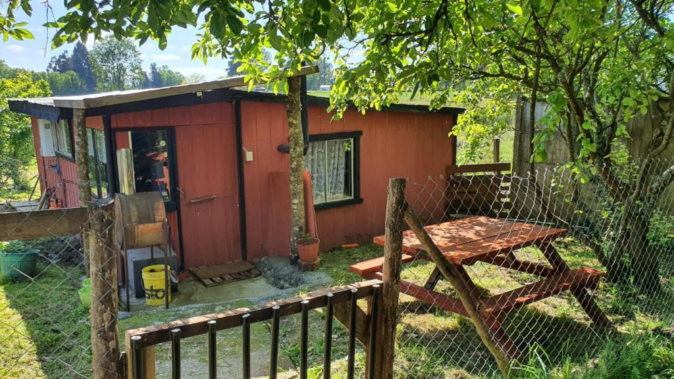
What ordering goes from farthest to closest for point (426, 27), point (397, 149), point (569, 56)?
point (397, 149) > point (569, 56) > point (426, 27)

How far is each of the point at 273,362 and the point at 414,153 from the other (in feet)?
26.5

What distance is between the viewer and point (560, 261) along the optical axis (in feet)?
16.5

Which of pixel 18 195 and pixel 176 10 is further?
pixel 18 195

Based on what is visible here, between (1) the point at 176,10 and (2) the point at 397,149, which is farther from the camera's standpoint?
(2) the point at 397,149

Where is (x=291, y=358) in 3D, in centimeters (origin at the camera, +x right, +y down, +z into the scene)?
(-42, 156, 446)

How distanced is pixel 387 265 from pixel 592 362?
2152mm

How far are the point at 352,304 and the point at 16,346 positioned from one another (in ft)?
13.6

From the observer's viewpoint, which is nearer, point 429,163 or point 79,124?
point 79,124

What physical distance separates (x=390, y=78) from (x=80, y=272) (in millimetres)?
5345

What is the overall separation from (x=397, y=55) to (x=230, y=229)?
4.35m

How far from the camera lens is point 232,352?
473 cm

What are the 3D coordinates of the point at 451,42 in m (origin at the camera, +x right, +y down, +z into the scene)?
(1.25, -1.60, 5.27)

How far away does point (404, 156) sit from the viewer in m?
9.87

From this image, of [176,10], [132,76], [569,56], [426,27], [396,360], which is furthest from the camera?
[132,76]

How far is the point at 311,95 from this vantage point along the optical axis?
829cm

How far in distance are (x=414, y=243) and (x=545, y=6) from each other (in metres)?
2.18

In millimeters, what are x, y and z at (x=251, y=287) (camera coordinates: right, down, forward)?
(-1184, 1367, 6738)

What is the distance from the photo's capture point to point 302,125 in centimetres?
766

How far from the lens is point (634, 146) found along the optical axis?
856 centimetres

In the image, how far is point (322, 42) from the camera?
171 inches

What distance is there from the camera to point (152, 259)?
634cm

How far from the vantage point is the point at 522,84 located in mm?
6793
